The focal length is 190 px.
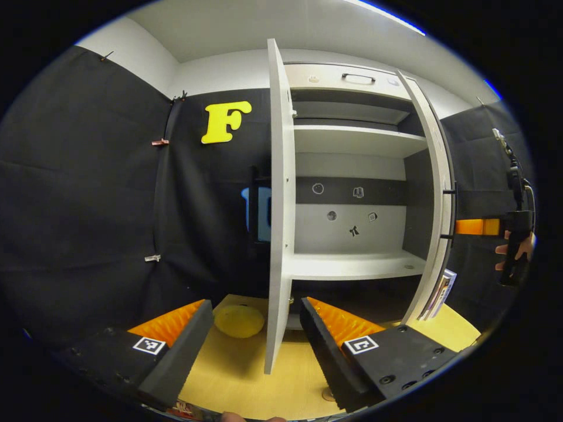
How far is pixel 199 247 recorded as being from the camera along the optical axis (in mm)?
950

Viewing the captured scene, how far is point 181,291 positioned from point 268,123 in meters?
1.241

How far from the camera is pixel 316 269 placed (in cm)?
54.2

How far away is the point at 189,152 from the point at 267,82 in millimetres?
719

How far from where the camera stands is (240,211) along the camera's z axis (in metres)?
0.968

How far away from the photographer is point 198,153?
936 mm

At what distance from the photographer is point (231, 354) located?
1.561ft

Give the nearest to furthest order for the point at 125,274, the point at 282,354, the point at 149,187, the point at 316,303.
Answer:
the point at 316,303 < the point at 282,354 < the point at 125,274 < the point at 149,187

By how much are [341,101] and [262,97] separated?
62.4 centimetres

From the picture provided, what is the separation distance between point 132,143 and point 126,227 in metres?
0.468

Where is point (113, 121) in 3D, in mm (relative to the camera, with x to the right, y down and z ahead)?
(-731, -479, 488)

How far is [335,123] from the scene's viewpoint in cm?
72.5

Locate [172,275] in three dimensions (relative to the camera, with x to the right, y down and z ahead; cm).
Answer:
(-62.5, 42.9, 89.7)

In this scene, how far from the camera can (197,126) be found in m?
0.930

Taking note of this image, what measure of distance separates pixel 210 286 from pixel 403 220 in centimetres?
110.0

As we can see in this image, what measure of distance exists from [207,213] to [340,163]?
721 mm

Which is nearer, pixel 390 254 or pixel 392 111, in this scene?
pixel 392 111

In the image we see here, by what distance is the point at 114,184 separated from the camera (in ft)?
1.866

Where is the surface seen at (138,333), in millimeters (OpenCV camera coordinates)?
(-83, 85, 64)

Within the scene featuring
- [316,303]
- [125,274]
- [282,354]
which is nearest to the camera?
[316,303]

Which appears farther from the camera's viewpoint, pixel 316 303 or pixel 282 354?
pixel 282 354

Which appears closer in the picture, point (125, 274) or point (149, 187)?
point (125, 274)

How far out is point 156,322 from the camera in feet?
0.271
